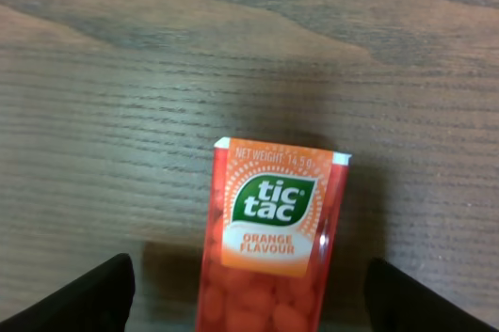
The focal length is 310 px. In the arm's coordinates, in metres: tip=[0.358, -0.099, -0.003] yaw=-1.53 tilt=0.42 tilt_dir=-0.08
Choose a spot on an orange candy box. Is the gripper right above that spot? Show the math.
Orange candy box: pixel (273, 229)
Where the gripper would land: (243, 276)
Gap right in the image ≈ 0.008 m
Gap up in the image ≈ 0.020 m
Image right, in the arm's axes = (cos(yaw), sin(yaw)) = (cos(-1.53), sin(-1.53)) = (0.041, -0.999)
Image up, in the arm's axes = (-sin(yaw), cos(yaw)) = (0.999, 0.041)
Move = gap right × image right + gap up × image up = 0.008 × (0.041, -0.999) + 0.020 × (0.999, 0.041) = (0.020, -0.007) m
Goal = tip + move = (0.358, -0.099) + (0.020, -0.007) = (0.378, -0.106) m
Distance to move = √(0.020² + (-0.007)²) = 0.021 m
Lined up (within 0.02 m)? 0.021 ≥ 0.02, so no
